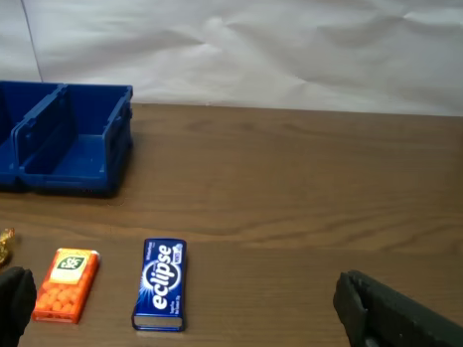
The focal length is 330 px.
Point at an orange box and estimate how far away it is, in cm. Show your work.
Position in the image: (65, 287)
Edge pixels: (52, 321), (79, 249)
Size in pixels = sqrt((79 - 52)**2 + (321 - 249)**2) = 77 px
Real size ~ 6.1 cm
Depth = focal length * real size / size in pixels = 330 * 6.1 / 77 = 26.1 cm
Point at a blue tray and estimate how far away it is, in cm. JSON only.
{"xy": [14, 133], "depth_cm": 34.0}
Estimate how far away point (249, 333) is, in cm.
25.1
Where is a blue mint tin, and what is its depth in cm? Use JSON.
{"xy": [157, 313], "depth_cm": 24.1}
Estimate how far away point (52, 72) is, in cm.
57.7
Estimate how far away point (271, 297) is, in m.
0.28
